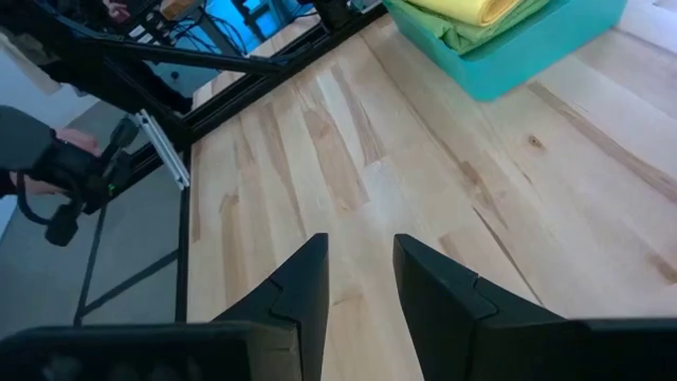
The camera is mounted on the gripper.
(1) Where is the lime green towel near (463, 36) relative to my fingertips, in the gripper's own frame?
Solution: Right by 0.136 m, up by 0.081 m, forward by 0.338 m.
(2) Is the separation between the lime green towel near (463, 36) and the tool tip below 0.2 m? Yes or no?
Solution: No.
